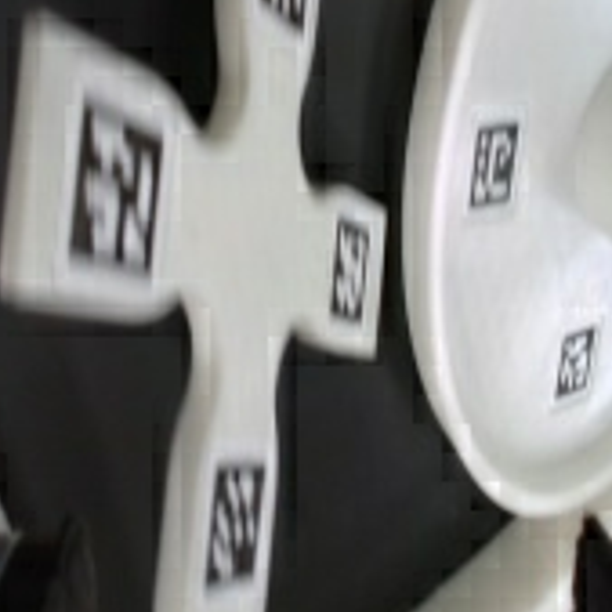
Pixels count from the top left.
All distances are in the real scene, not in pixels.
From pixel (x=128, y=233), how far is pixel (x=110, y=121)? 1.4 centimeters.
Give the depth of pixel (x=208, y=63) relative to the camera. 17.8 centimeters.
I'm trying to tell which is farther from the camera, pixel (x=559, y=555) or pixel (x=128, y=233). Pixel (x=559, y=555).
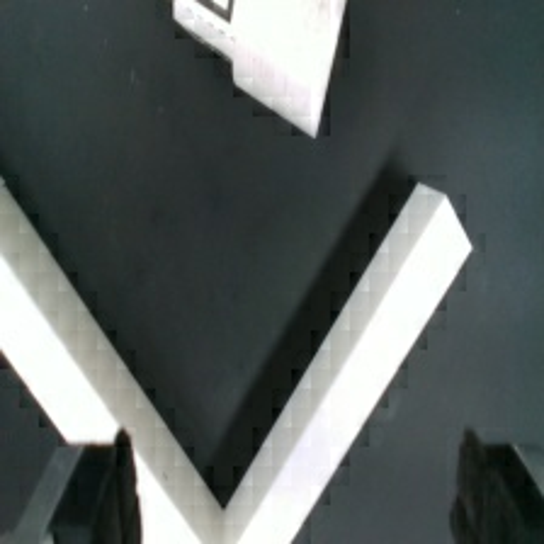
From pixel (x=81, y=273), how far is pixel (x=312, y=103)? 13.0 centimeters.
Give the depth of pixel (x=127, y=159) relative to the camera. 19.4 centimeters.
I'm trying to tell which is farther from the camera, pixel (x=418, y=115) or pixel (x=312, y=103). Pixel (x=418, y=115).
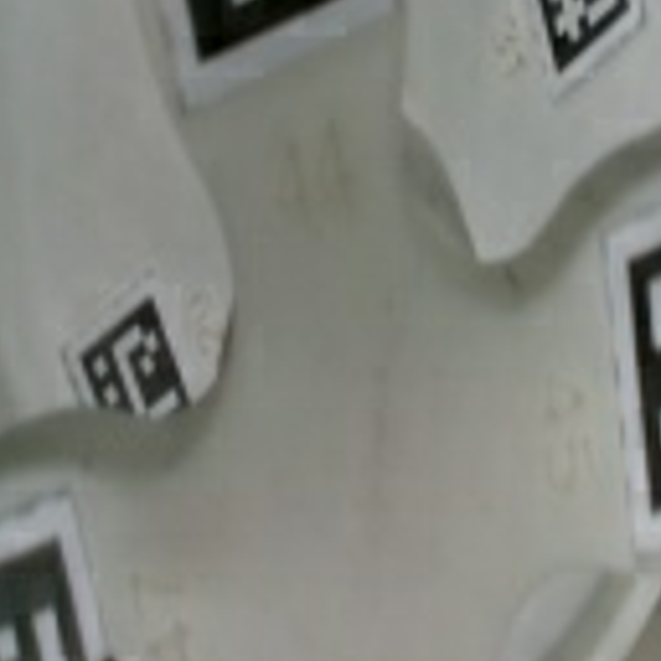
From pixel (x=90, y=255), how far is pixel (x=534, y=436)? 14.1 centimeters.
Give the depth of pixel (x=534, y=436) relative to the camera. 10.0 centimeters.
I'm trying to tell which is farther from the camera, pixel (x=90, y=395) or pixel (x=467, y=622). Pixel (x=90, y=395).
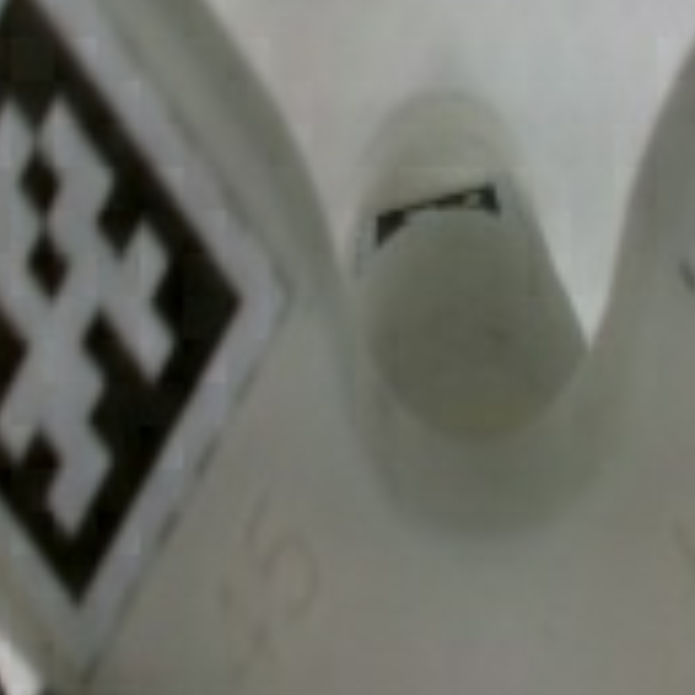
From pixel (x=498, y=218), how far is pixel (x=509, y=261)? 1.1 centimeters.
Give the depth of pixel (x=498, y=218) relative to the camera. 12.1 centimeters.
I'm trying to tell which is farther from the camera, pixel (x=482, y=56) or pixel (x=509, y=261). Pixel (x=482, y=56).
